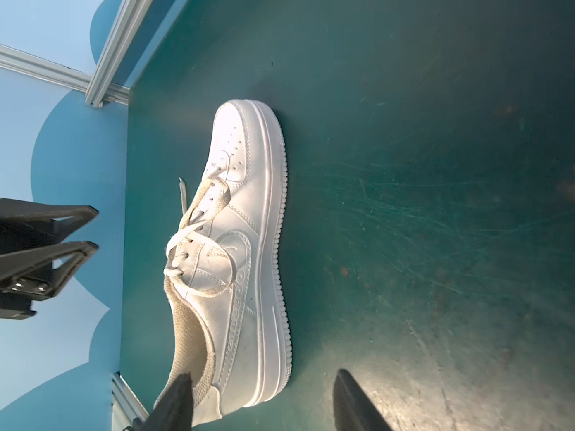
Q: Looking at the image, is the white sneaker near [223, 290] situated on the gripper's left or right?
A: Left!
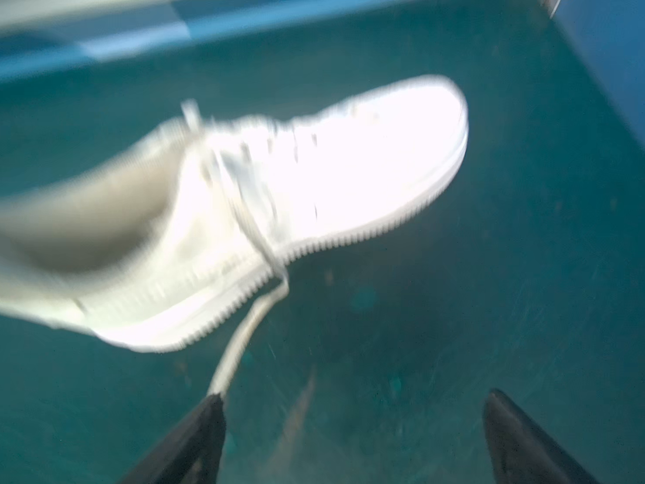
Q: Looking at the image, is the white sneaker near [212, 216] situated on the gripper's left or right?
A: Left!
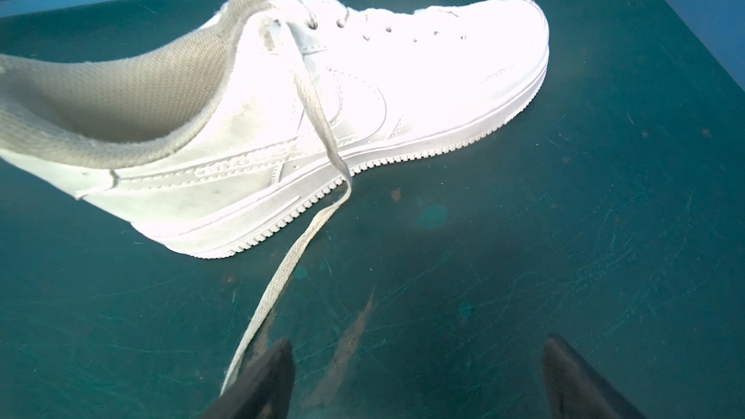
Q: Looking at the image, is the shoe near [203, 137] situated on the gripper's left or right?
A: Left!
